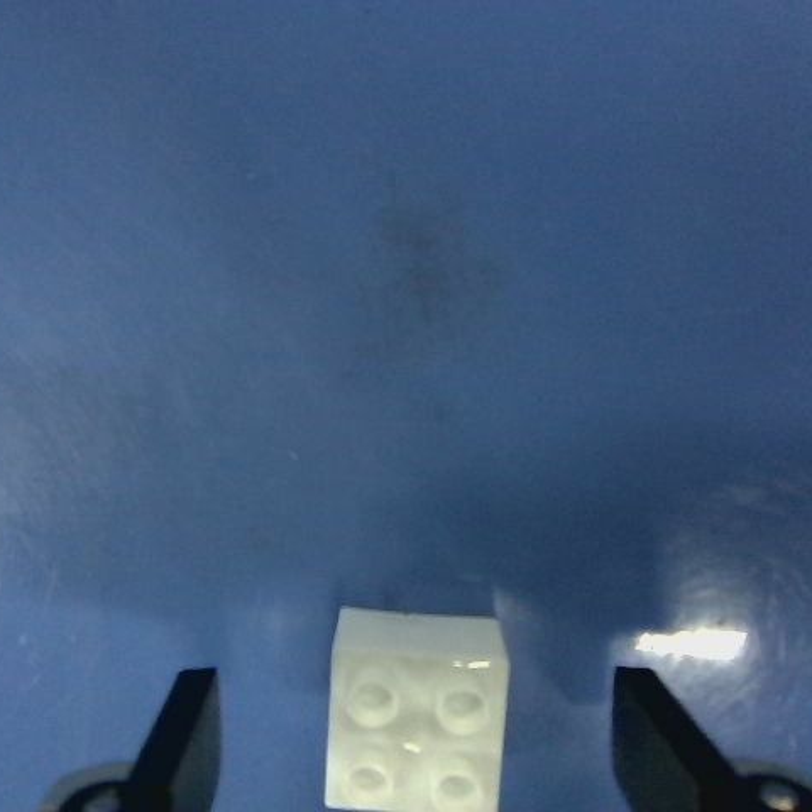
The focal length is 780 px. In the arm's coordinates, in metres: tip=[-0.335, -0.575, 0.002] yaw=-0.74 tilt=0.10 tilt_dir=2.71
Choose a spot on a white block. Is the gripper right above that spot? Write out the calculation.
White block: pixel (420, 680)
Spot straight below the gripper: (420, 689)
Gap right in the image ≈ 0.000 m
Gap up in the image ≈ 0.011 m
Image right, in the arm's axes = (cos(yaw), sin(yaw)) = (cos(-0.74), sin(-0.74)) = (0.738, -0.674)
Image up, in the arm's axes = (-sin(yaw), cos(yaw)) = (0.674, 0.738)
Move = gap right × image right + gap up × image up = 0.000 × (0.738, -0.674) + 0.011 × (0.674, 0.738) = (0.007, 0.008) m
New position = tip + move = (-0.335, -0.575) + (0.007, 0.008) = (-0.328, -0.567) m
Distance to move = √(0.007² + 0.008²) = 0.011 m
Lined up (within 0.02 m)? 0.011 < 0.02, so yes
